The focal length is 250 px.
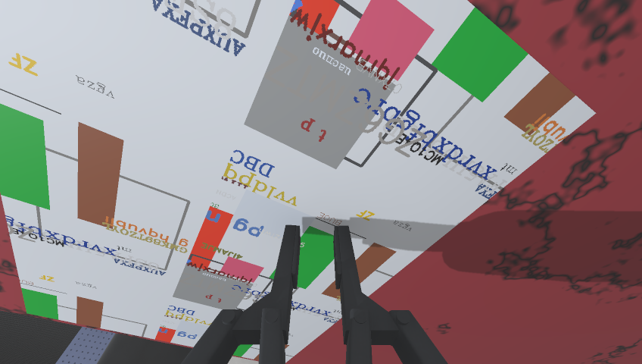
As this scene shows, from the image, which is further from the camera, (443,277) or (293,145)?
(443,277)

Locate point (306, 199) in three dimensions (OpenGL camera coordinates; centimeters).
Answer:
(-0.7, -0.8, -12.5)

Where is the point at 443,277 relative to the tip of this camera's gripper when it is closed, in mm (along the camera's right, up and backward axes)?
(82, -36, -35)

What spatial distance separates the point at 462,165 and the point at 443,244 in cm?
5.4

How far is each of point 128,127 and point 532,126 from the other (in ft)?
0.541

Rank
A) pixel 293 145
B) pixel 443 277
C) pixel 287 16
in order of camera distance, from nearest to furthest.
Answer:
pixel 287 16 → pixel 293 145 → pixel 443 277

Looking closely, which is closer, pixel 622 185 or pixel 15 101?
pixel 15 101

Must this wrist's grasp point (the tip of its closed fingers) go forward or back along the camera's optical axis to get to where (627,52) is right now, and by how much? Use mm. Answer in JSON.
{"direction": "back", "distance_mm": 43}

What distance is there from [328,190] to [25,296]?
0.750 ft

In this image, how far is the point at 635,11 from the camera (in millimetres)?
81

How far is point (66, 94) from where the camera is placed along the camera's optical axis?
95 mm

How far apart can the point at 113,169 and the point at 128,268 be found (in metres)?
0.077

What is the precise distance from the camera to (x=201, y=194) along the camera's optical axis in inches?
4.85

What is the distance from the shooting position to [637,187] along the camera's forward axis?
122mm

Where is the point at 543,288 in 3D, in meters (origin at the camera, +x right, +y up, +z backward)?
(0.153, -0.073, -0.173)

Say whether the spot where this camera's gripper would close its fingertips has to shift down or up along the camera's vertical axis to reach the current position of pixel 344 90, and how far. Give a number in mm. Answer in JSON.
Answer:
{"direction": "up", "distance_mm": 61}

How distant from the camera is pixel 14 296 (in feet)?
0.576

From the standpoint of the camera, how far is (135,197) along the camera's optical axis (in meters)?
0.124

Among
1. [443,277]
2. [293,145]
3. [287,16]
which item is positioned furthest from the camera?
[443,277]

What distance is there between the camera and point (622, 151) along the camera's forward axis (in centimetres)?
11.0

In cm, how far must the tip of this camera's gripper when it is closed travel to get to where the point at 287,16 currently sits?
9.4

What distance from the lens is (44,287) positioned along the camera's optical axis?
169mm

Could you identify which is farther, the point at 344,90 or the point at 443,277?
the point at 443,277

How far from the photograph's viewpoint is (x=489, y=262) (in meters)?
0.156

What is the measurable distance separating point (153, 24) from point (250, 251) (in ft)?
0.374

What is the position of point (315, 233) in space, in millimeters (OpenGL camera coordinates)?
(-3, -28, -140)

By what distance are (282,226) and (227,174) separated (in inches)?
1.61
